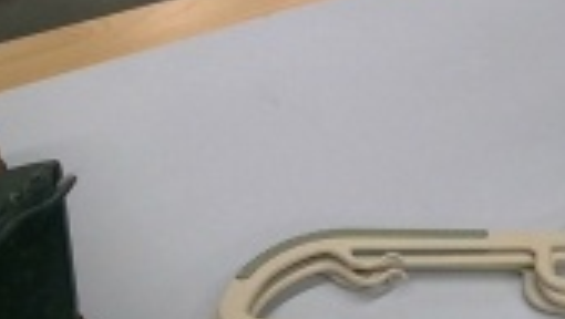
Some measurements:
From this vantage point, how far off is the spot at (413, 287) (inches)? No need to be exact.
~13 inches
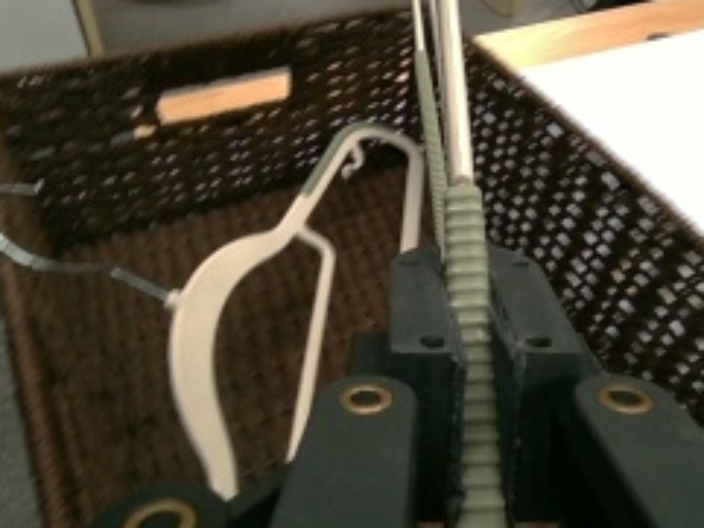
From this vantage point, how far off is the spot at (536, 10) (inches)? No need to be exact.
~74 inches
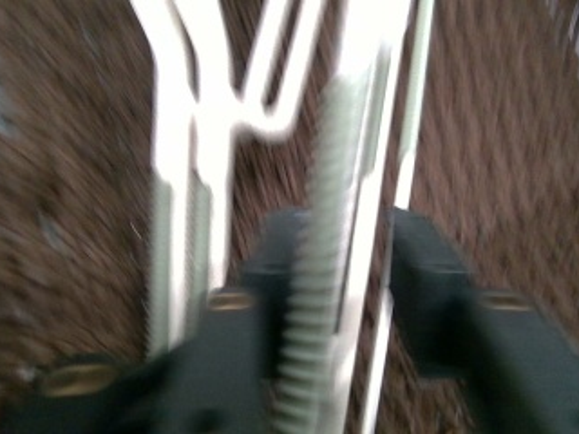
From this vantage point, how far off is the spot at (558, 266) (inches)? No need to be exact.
~8 inches
